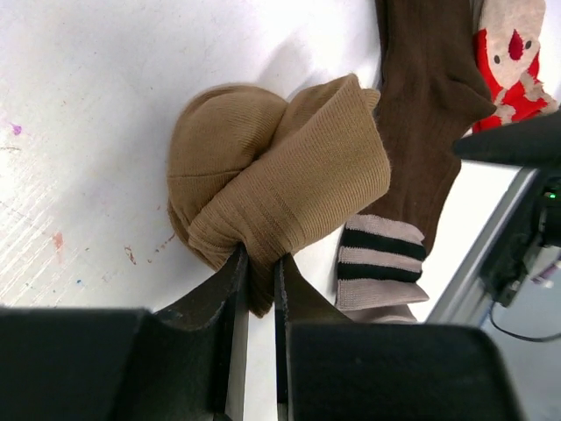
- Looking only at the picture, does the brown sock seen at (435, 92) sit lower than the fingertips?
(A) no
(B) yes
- A
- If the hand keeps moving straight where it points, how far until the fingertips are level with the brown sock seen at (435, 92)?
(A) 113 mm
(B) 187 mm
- A
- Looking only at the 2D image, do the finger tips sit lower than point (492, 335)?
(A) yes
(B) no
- B
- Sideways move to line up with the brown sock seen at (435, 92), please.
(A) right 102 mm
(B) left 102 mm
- A
